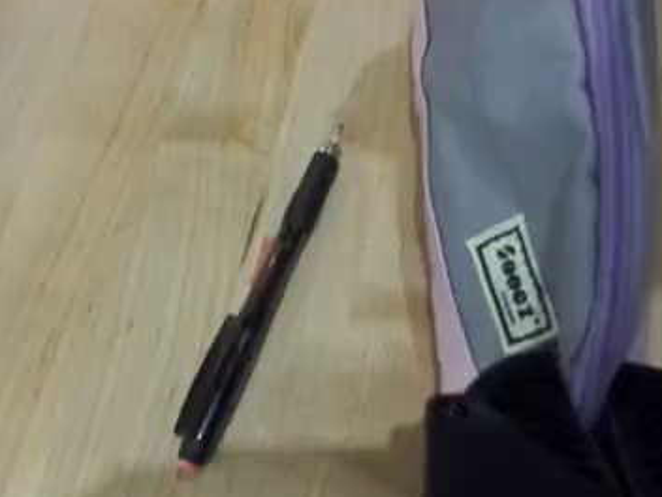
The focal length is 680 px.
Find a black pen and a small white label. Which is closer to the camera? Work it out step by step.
Black pen: pixel (217, 388), depth ≈ 23.9 cm
Small white label: pixel (501, 245), depth ≈ 20.8 cm
Compare the depths: 20.8 < 23.9
Closer: small white label
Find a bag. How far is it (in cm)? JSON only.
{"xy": [535, 55], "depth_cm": 19.9}
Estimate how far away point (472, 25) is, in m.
0.212
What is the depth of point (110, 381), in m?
0.245
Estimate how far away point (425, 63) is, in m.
0.236
